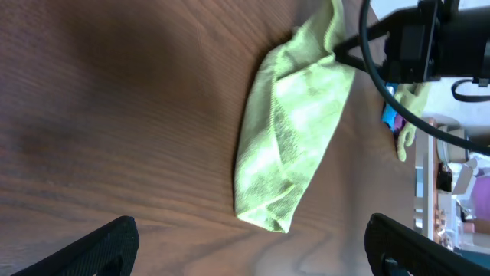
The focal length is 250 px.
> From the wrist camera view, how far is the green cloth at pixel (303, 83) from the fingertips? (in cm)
23.8 cm
